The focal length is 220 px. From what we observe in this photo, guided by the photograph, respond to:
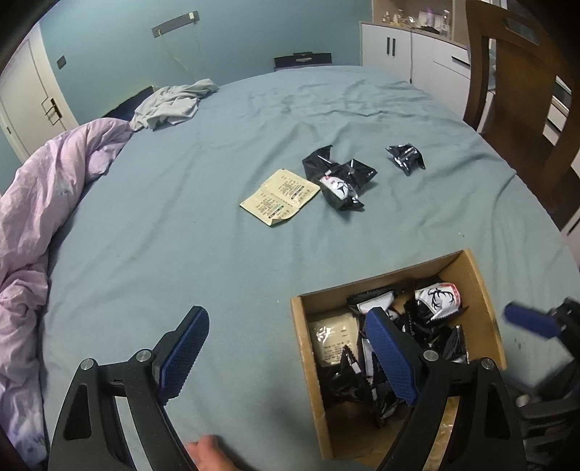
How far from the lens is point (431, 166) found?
0.32 m

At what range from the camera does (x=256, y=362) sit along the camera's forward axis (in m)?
0.21

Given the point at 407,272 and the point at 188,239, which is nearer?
the point at 407,272

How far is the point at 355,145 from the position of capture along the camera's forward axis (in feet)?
1.20

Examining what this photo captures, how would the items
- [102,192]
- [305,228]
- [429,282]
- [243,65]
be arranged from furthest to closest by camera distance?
[243,65], [102,192], [305,228], [429,282]

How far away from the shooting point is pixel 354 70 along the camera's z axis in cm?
65.4

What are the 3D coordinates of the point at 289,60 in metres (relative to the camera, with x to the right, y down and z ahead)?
(0.012, -1.325, 1.189)

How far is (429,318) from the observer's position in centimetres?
17.3

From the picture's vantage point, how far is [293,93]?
0.54 meters

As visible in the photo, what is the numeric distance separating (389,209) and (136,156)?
0.62 meters

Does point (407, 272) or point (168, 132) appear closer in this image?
point (407, 272)

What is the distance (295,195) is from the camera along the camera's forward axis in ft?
1.02

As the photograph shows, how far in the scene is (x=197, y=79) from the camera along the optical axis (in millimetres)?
1221

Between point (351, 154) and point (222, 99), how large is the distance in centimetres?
50.9

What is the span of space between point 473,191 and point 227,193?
16.55 inches

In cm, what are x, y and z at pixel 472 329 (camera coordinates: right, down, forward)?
(18.4, 8.3, 15.6)

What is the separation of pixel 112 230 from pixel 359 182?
0.44 m

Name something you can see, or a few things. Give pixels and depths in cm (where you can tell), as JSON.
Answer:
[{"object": "box", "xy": [475, 279], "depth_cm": 15.3}, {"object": "grey garment", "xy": [174, 103], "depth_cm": 53.6}, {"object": "bed", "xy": [225, 152], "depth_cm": 39.7}, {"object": "pale sachet", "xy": [334, 337], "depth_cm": 20.6}, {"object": "lilac duvet", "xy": [40, 203]}]
